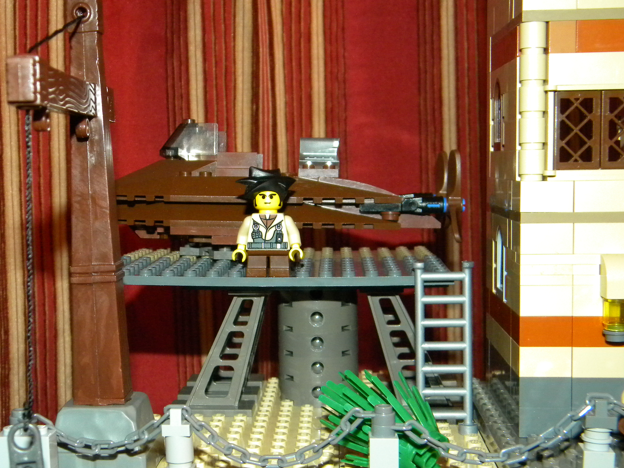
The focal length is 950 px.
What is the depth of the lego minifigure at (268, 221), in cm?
34.5
